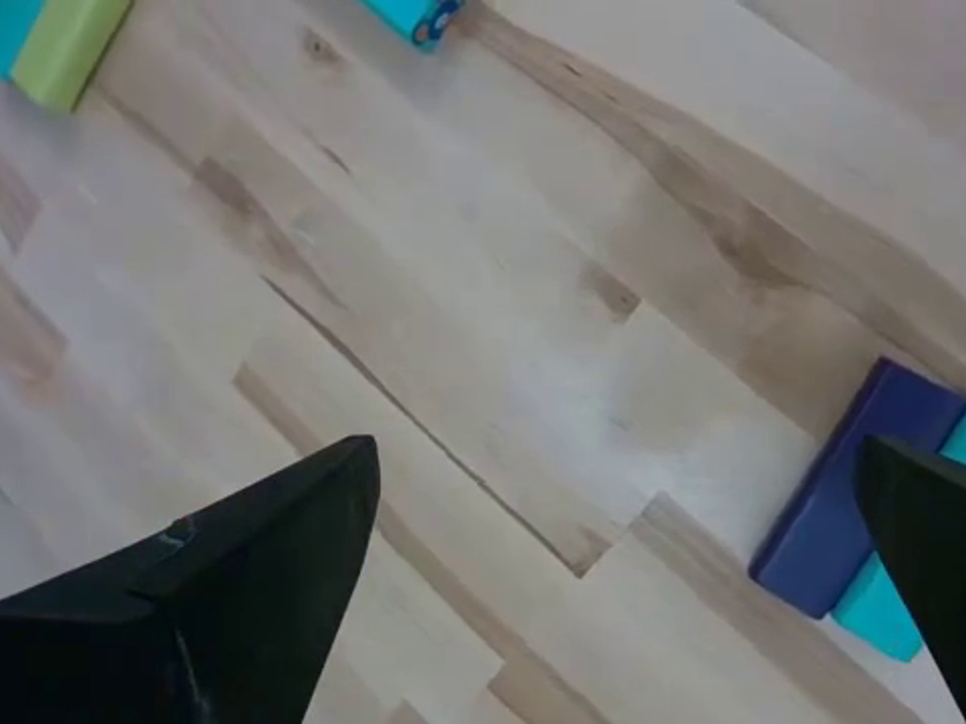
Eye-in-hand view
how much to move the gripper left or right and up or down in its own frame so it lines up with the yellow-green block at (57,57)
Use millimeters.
left 220 mm / up 78 mm
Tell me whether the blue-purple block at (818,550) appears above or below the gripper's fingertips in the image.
below
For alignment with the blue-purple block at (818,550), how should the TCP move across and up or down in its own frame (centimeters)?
right 6.1 cm / down 6.2 cm
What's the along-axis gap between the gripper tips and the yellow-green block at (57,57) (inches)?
7.6 in
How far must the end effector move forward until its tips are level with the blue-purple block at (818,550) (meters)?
0.061 m
